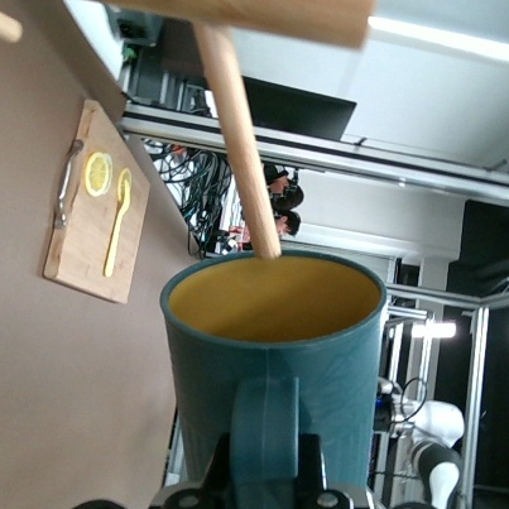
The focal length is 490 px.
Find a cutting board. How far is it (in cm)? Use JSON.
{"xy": [77, 250], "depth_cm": 64.9}
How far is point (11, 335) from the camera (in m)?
0.533
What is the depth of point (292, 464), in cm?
12.2
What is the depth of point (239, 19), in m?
0.129
